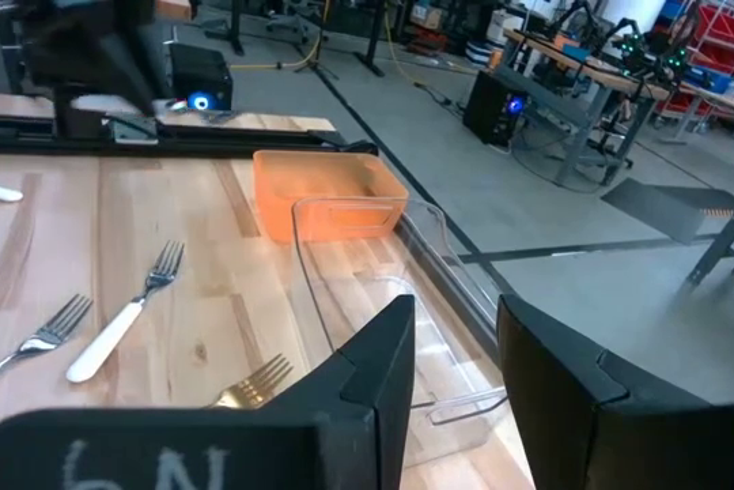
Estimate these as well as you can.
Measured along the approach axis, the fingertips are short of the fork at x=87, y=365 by 189 mm.
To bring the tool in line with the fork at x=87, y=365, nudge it left.
